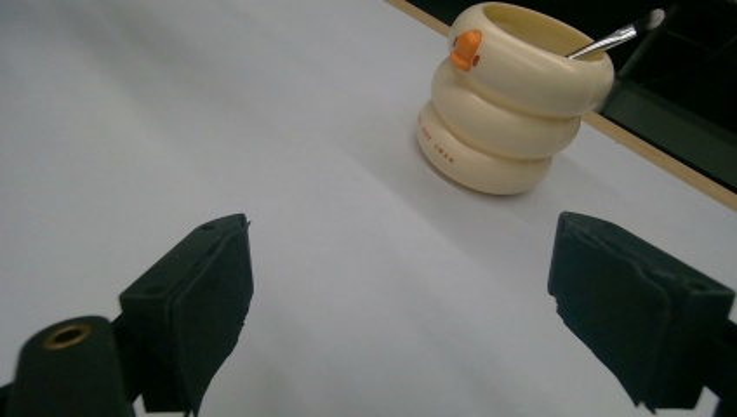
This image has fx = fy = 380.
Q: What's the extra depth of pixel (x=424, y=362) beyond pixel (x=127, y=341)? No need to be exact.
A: Estimated 110 millimeters.
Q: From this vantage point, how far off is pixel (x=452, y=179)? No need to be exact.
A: Roughly 272 millimeters from the viewpoint.
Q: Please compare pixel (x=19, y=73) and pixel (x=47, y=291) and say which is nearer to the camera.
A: The nearer one is pixel (x=47, y=291).
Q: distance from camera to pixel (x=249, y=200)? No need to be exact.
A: 212 millimeters from the camera.
